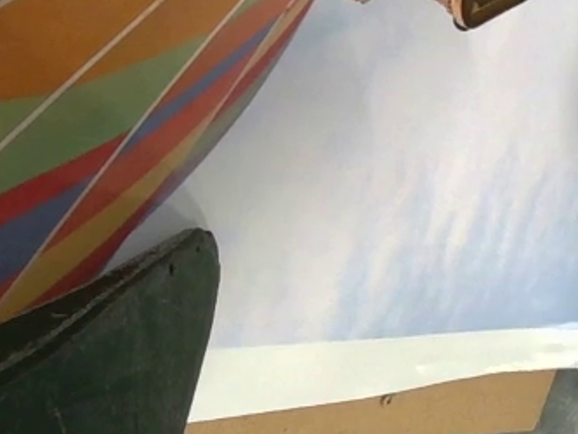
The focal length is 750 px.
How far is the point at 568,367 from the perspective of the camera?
318 mm

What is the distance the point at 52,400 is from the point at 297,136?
8.6 cm

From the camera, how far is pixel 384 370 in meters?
0.22

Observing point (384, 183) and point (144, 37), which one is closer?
point (144, 37)

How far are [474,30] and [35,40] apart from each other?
0.378 feet

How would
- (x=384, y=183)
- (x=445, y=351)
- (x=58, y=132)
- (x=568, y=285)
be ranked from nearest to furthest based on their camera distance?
(x=58, y=132) → (x=384, y=183) → (x=445, y=351) → (x=568, y=285)

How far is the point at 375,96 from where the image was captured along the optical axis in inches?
7.01

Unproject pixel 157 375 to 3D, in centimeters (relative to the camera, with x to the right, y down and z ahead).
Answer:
(-2.0, 2.5, 12.6)

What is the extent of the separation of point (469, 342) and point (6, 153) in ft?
0.55

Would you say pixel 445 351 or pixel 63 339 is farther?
pixel 445 351

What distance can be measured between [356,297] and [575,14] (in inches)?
4.52

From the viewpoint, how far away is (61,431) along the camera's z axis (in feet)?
0.32

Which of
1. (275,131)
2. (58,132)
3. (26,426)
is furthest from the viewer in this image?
(275,131)

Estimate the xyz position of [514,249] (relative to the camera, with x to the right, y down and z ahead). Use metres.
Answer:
(0.077, 0.011, 0.249)

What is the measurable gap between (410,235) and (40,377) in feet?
0.43

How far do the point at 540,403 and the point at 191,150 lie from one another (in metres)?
0.23

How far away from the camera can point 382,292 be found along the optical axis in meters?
0.21

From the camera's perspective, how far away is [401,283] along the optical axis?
21.0 centimetres

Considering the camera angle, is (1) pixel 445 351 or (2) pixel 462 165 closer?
(2) pixel 462 165

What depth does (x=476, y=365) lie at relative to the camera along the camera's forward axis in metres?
0.26

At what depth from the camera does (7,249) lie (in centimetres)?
13.2

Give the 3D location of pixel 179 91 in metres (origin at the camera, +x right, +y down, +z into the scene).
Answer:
(-0.019, -0.023, 0.143)

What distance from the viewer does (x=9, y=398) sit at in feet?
0.28
